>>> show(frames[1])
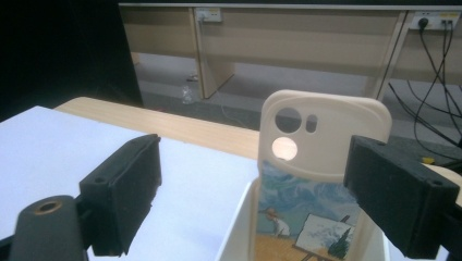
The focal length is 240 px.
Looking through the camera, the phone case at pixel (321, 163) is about 16.3 cm away.
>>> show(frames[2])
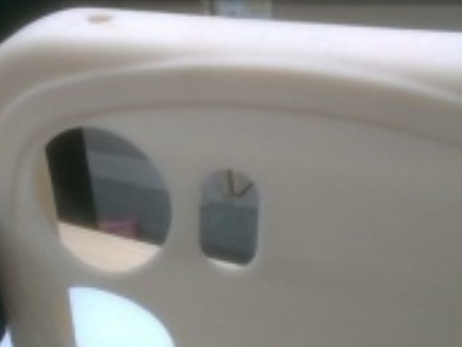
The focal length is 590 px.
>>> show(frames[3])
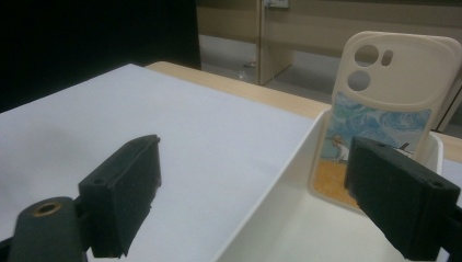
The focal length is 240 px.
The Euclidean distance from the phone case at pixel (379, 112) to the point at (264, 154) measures 15.9 cm.
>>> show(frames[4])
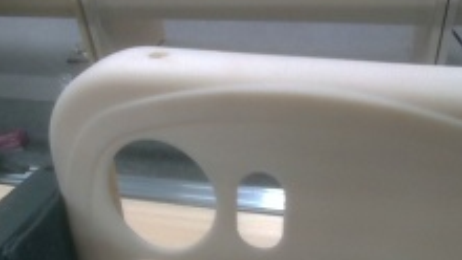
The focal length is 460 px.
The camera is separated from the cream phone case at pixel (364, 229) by 6.6 cm.
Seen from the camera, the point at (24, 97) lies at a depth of 189.4 cm.
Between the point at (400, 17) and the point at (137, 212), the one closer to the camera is the point at (137, 212).
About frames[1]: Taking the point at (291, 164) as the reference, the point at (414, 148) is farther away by 114.4 cm.
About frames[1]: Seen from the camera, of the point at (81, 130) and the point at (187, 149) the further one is the point at (81, 130).
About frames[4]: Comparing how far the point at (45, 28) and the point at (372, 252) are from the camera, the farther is the point at (45, 28).
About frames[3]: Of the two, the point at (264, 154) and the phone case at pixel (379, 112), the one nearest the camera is the phone case at pixel (379, 112).
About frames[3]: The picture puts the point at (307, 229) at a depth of 23.8 cm.
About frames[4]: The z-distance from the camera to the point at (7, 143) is 161.7 cm.
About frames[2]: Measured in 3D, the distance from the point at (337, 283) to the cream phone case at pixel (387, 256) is 0.7 cm.
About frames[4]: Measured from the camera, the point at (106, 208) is 7.8 cm away.
